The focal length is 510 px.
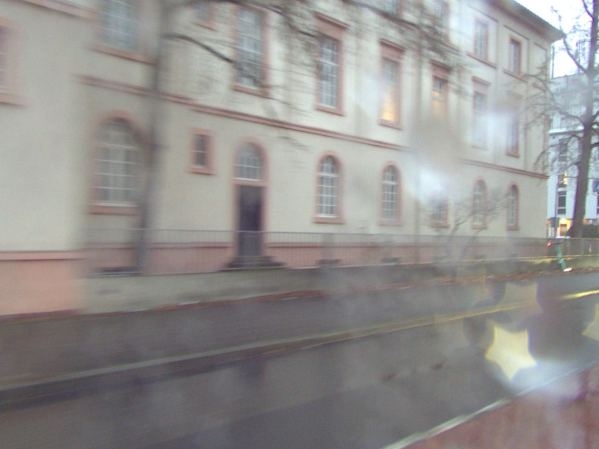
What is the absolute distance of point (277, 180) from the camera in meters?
16.5

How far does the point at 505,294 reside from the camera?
1295 centimetres

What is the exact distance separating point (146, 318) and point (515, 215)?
24516 mm

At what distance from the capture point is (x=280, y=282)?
1095 cm

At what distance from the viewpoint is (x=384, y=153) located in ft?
66.3

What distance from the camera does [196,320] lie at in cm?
811

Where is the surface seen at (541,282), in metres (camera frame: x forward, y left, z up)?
(16.21, -7.40, -1.71)

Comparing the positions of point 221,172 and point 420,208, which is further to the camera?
point 420,208

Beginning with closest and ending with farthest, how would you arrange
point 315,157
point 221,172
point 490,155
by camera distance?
point 221,172
point 315,157
point 490,155

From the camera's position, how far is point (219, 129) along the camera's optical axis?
14950mm

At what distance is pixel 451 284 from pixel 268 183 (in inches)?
243

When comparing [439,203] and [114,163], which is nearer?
[114,163]

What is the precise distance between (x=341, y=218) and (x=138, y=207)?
31.3ft

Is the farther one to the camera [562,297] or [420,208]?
[420,208]

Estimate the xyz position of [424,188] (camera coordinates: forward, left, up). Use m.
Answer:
(22.07, -5.22, 1.44)

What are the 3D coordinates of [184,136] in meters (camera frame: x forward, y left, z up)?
(13.63, 3.08, 2.27)

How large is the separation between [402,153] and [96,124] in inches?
502

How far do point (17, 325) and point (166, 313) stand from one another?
2.35 metres

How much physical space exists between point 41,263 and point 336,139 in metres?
12.4

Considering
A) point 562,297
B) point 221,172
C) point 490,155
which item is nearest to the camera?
point 562,297

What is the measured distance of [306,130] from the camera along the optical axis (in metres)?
17.4

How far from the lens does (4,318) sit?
23.7 ft

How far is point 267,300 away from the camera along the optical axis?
10354mm
